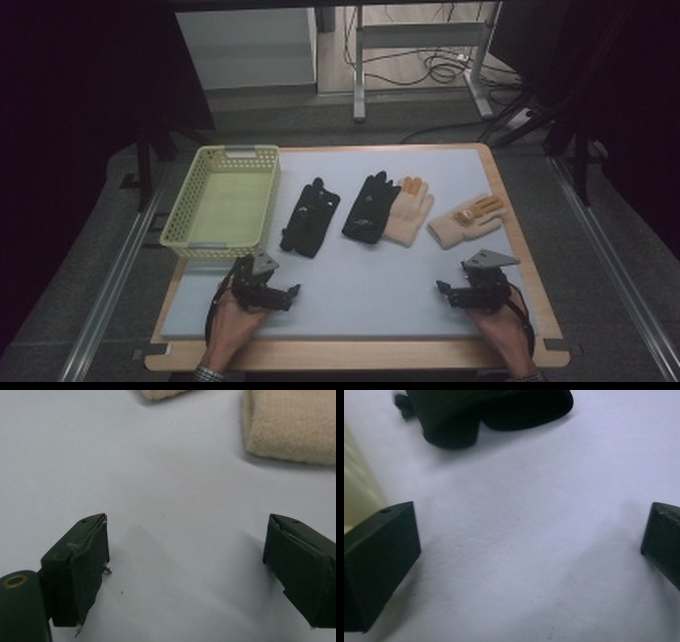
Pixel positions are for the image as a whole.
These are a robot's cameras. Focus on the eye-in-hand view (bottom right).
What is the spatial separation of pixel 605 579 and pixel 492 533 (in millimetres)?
52

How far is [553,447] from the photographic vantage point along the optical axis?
0.13m

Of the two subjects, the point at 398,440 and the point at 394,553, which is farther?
the point at 398,440

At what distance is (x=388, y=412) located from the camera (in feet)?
0.48

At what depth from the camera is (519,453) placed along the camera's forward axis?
12.5 cm

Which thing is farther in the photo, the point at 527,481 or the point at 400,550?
the point at 527,481

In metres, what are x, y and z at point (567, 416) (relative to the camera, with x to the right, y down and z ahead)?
(0.033, -0.059, 0.135)

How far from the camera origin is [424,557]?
10.3 centimetres

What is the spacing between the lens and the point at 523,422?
132 millimetres

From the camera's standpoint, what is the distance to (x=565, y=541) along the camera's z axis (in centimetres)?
10.1

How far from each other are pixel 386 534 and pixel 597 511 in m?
0.09

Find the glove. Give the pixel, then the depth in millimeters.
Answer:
(493, 410), 134 millimeters

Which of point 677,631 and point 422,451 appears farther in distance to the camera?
point 422,451

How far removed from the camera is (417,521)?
111 mm

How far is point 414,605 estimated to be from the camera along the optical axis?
0.308 feet

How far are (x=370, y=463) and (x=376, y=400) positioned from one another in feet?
0.18

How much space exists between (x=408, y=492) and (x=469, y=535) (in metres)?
0.04

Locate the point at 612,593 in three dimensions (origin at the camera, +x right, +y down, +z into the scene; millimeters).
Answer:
(40, 31, 90)
